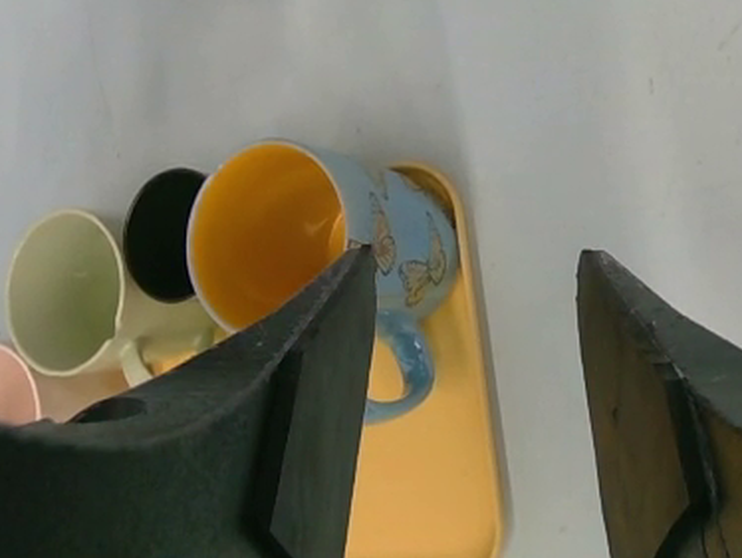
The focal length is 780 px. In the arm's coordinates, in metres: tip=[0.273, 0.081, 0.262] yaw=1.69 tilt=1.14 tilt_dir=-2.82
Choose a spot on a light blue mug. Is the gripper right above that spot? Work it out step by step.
Light blue mug: at (284, 207)
Where the gripper would land: (691, 312)
Gap right in the image ≈ -0.179 m
Gap up in the image ≈ 0.053 m
Image right, in the arm's axes = (cos(yaw), sin(yaw)) = (cos(1.69), sin(1.69)) = (-0.119, 0.993)
Image up, in the arm's axes = (-sin(yaw), cos(yaw)) = (-0.993, -0.119)
Move = gap right * image right + gap up * image up = -0.179 * (-0.119, 0.993) + 0.053 * (-0.993, -0.119) = (-0.031, -0.184) m
New position = tip + move = (0.273, 0.081) + (-0.031, -0.184) = (0.242, -0.103) m
Length of the move = sqrt((-0.031)^2 + (-0.184)^2) = 0.187 m
Lined up (within 0.02 m)? 0.187 >= 0.02, so no
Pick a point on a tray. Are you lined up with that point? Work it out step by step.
Tray: at (425, 521)
Where the gripper would land: (691, 312)
Gap right in the image ≈ -0.140 m
Gap up in the image ≈ -0.104 m
Image right, in the arm's axes = (cos(yaw), sin(yaw)) = (cos(1.69), sin(1.69)) = (-0.119, 0.993)
Image up, in the arm's axes = (-sin(yaw), cos(yaw)) = (-0.993, -0.119)
Move = gap right * image right + gap up * image up = -0.140 * (-0.119, 0.993) + (-0.104) * (-0.993, -0.119) = (0.120, -0.127) m
New position = tip + move = (0.273, 0.081) + (0.120, -0.127) = (0.393, -0.046) m
Length of the move = sqrt(0.120^2 + (-0.127)^2) = 0.175 m
Lined up (within 0.02 m)? 0.175 >= 0.02, so no
